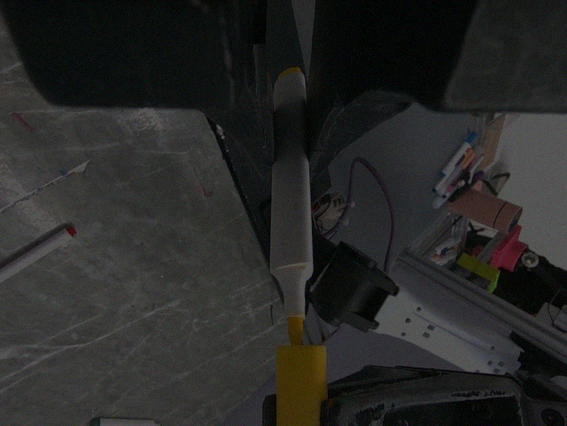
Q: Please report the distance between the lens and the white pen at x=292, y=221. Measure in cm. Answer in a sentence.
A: The white pen at x=292, y=221 has a depth from the camera of 10.8 centimeters.
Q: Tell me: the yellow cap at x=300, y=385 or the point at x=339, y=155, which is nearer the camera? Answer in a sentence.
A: Of the yellow cap at x=300, y=385 and the point at x=339, y=155, the one in front from the camera's view is the yellow cap at x=300, y=385.
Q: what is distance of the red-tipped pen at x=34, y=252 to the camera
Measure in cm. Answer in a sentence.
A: The z-distance from the camera to the red-tipped pen at x=34, y=252 is 27.7 centimeters.
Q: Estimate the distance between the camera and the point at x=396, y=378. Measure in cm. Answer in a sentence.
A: The point at x=396, y=378 appears at a camera distance of 11.8 centimeters.
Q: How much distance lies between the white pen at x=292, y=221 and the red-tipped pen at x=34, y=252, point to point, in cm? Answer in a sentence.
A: The red-tipped pen at x=34, y=252 lies at a distance from the white pen at x=292, y=221 of about 26.4 centimeters.
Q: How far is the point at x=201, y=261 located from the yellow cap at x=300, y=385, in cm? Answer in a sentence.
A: Between the point at x=201, y=261 and the yellow cap at x=300, y=385, the distance is 33.9 centimeters.
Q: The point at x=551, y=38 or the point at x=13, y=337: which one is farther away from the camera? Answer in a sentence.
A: Comparing the point at x=551, y=38 with the point at x=13, y=337, the object at greater depth is the point at x=13, y=337.
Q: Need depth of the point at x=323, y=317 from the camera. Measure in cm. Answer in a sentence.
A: The image puts the point at x=323, y=317 at a depth of 40.5 centimeters.
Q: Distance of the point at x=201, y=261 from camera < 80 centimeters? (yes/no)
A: yes
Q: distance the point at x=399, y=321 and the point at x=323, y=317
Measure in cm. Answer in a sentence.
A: The distance from the point at x=399, y=321 to the point at x=323, y=317 is 8.5 centimeters.
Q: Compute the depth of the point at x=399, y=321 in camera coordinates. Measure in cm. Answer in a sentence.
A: Along the camera's viewing axis, the point at x=399, y=321 is 39.5 centimeters out.
